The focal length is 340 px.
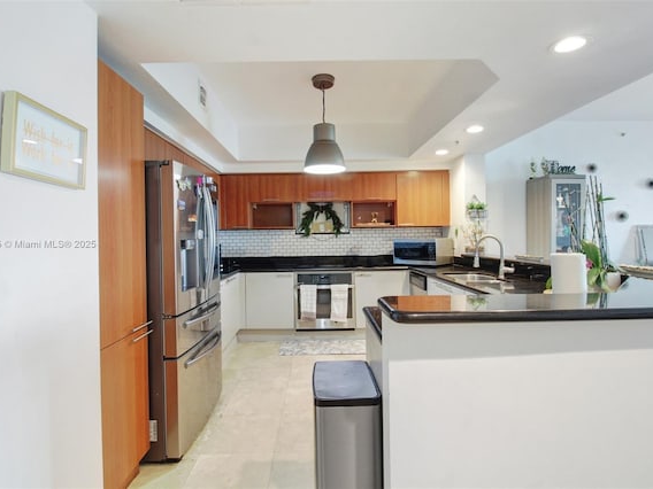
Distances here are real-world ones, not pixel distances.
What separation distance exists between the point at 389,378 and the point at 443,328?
235mm

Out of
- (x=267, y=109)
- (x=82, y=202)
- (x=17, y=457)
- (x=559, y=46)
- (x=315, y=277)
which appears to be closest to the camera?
(x=17, y=457)

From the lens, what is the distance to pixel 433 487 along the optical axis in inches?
43.8

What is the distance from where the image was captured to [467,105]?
8.08 feet

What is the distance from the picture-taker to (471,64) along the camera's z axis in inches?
90.4

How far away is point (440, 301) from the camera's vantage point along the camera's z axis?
1192mm

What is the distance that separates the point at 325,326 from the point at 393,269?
1.11 meters

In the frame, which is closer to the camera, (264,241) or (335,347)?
(335,347)

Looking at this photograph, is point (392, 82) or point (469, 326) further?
point (392, 82)

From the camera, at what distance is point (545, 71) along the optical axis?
1.96m

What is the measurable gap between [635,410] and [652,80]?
3665 mm

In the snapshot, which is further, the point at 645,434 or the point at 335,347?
the point at 335,347

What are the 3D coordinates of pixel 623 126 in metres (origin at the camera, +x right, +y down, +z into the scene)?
(4.07, -1.62, 4.77)

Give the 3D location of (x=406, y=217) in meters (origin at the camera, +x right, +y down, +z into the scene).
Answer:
(1.05, -0.35, 4.49)

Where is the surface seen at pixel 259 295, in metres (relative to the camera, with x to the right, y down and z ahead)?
(-0.84, 0.64, 4.19)

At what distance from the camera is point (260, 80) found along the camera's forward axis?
9.32 feet

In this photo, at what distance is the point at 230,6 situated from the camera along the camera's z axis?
133 cm

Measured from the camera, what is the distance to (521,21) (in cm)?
149

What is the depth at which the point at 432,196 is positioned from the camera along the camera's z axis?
449 centimetres

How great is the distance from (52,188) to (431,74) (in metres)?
2.70

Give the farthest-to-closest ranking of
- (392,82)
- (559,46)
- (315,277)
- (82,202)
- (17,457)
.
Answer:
(315,277) → (392,82) → (559,46) → (82,202) → (17,457)

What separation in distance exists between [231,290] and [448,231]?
114 inches

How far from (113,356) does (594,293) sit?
6.76 ft
